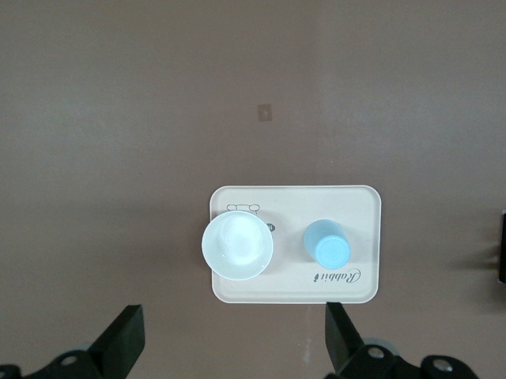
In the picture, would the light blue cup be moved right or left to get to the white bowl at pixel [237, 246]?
left
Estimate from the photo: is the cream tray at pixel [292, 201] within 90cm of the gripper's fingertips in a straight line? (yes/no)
yes
